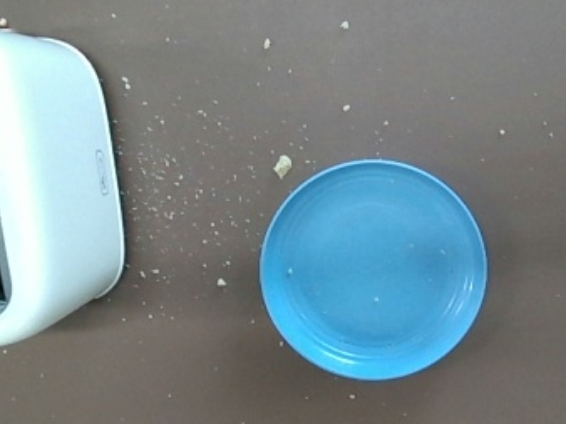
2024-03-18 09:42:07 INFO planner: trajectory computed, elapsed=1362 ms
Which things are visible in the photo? A plate, scattered crumbs and part of a rounded appliance.
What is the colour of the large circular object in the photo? The large circular object is blue.
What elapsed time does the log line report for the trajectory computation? The log line reports an elapsed time of 1362 ms.
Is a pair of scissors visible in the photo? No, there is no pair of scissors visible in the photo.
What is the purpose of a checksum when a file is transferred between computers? A checksum is used to verify that the file was not altered or corrupted during the transfer.
Set the gripper width for the blue plate at [375, 267]: how wide is it, in cm? Reply in plain English. Maybe 19.9 centimetres.
